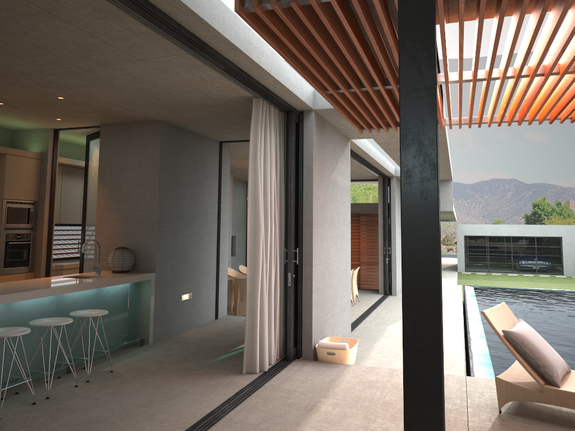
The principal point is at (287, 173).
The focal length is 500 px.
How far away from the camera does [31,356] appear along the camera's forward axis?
4839 mm

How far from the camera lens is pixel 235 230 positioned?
15.2 meters

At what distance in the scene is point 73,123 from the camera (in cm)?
706

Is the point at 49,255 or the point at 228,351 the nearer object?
the point at 228,351

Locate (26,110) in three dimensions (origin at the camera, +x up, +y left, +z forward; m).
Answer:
(0.80, 3.31, 6.29)

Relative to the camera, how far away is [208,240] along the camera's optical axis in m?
7.94

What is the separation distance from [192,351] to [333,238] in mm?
2340

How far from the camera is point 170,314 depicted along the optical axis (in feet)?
22.5

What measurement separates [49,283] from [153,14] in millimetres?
3415

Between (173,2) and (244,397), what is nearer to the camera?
(173,2)

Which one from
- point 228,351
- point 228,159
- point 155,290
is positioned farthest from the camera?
point 228,159

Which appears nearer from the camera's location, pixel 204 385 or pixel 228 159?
pixel 204 385

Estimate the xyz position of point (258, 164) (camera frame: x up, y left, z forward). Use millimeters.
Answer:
(106, 321, 5403)

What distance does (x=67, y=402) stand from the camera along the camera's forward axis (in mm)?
4260

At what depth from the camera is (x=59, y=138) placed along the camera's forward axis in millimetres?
7557

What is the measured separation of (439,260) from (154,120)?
5.75 m

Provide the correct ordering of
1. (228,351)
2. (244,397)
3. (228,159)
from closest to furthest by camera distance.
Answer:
(244,397)
(228,351)
(228,159)

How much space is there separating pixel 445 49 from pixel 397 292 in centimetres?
1113

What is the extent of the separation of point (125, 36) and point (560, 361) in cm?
447

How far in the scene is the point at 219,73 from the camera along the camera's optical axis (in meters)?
4.68

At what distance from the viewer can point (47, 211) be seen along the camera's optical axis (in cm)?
730

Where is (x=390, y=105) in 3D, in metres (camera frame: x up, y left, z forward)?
(0.70, -1.04, 5.03)

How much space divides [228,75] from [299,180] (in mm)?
1811
